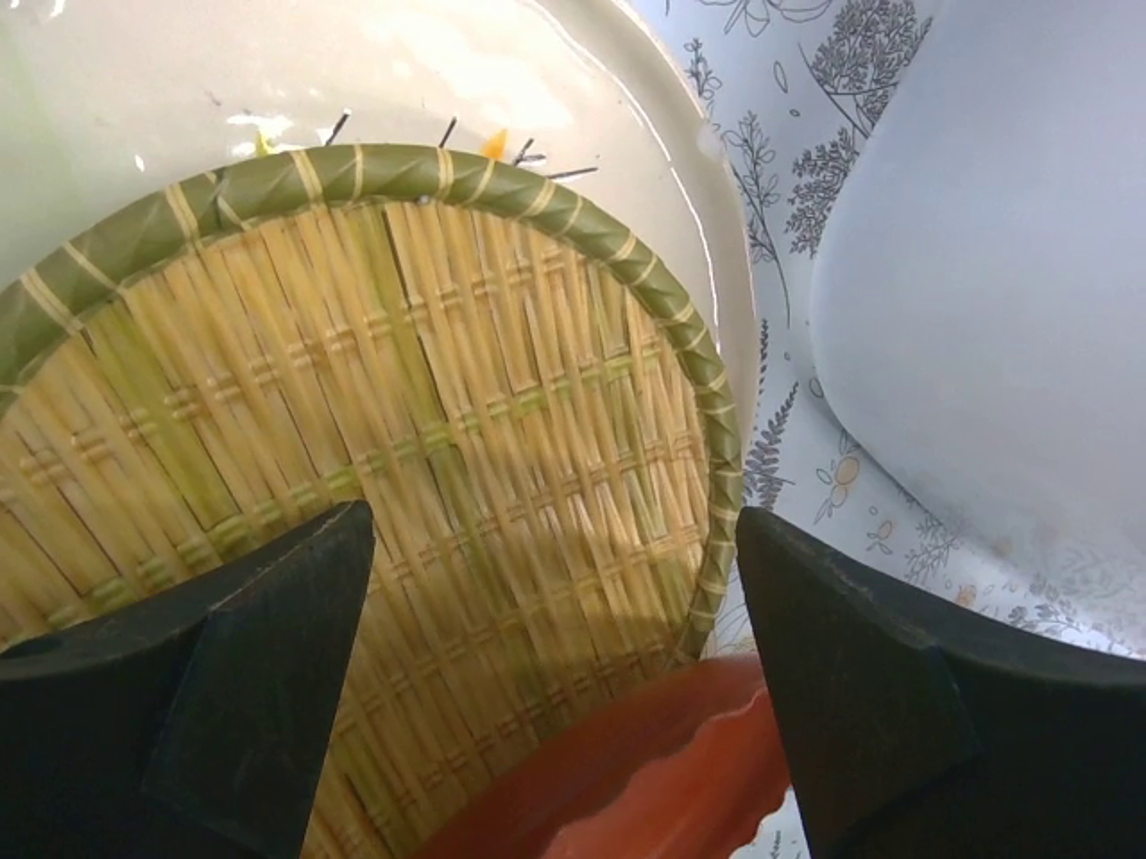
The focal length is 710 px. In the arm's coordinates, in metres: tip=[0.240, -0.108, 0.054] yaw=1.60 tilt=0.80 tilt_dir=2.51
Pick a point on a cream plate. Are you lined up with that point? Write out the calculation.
Cream plate: pixel (129, 97)
Spot straight below the gripper: (509, 493)
Offset right in the image ≈ -0.066 m
Offset up in the image ≈ 0.082 m
Image right, in the arm's axes = (cos(yaw), sin(yaw)) = (cos(1.60), sin(1.60)) = (-0.029, 1.000)
Image up, in the arm's axes = (-sin(yaw), cos(yaw)) = (-1.000, -0.029)
Move = offset right × image right + offset up × image up = -0.066 × (-0.029, 1.000) + 0.082 × (-1.000, -0.029) = (-0.080, -0.068) m
Target = tip + move = (0.240, -0.108) + (-0.080, -0.068) = (0.160, -0.176) m
Distance to move = √((-0.080)² + (-0.068)²) = 0.105 m
Lined up (within 0.02 m)? 0.105 ≥ 0.02, so no
